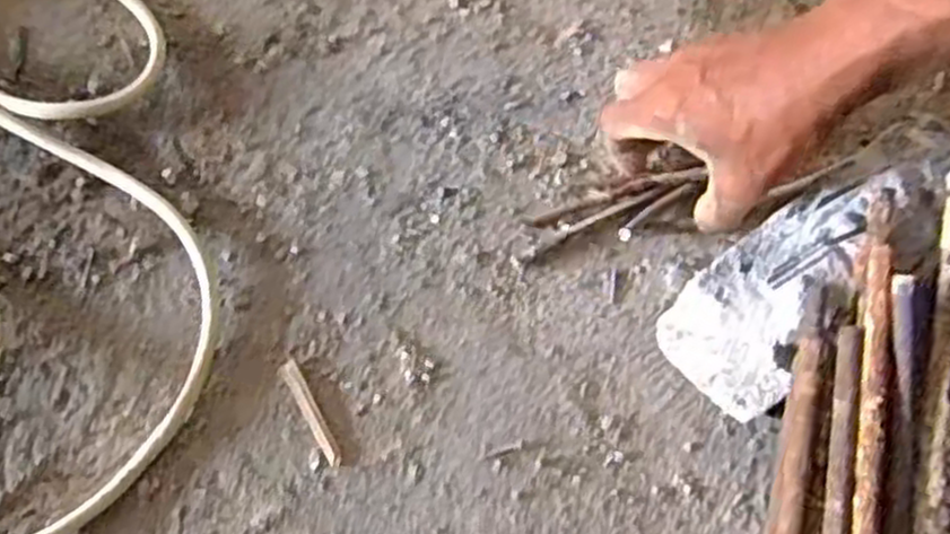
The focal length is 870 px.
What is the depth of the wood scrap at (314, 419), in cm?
46.8
